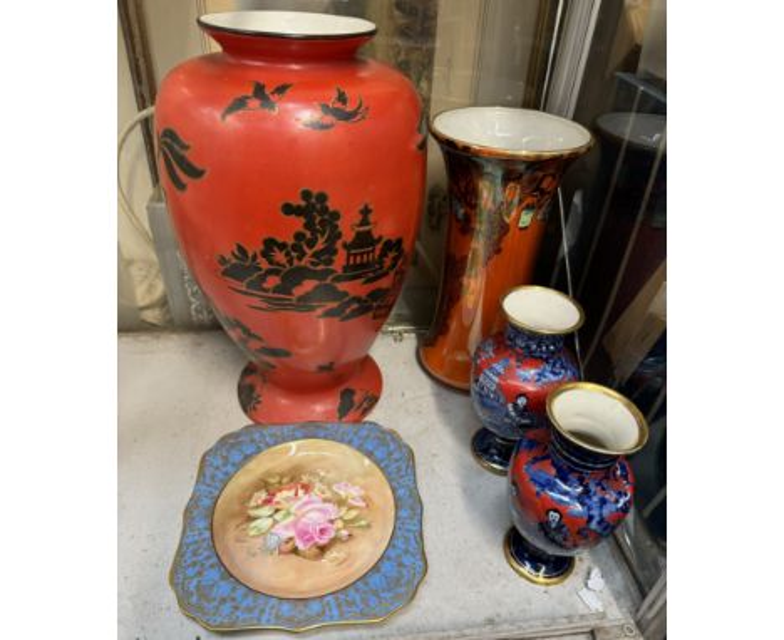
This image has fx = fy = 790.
Quick check: width of the square decorative plate?

Just about 20.9 centimetres.

Before I pick it up, is the dark blue vase seen at (520, 372) wider than 20 centimetres?

Nope.

Estimate how far from the lens the vase foot seen at (310, 399) is.

Approximately 76.6 centimetres.

How far into the scene is the dark blue vase seen at (520, 372), counting from the camera?

It's roughly 64.6 centimetres from the lens.

How far is the blue vase foot seen at (535, 562) from where the picture was taken?

Maybe 65.2 centimetres.

How far away from the viewer does the square decorative plate sit?

65.4 centimetres.

How long is the dark blue vase seen at (520, 372) at its longest point?

15.5 centimetres or so.

